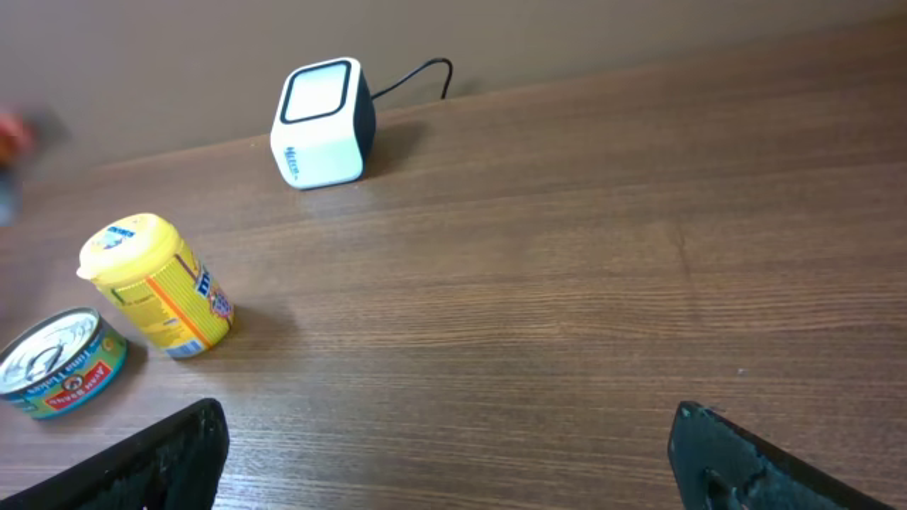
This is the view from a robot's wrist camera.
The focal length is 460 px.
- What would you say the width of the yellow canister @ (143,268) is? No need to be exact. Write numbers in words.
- two inches
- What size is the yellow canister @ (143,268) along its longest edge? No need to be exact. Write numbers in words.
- four inches
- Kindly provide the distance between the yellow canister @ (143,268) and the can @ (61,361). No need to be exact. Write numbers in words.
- four inches
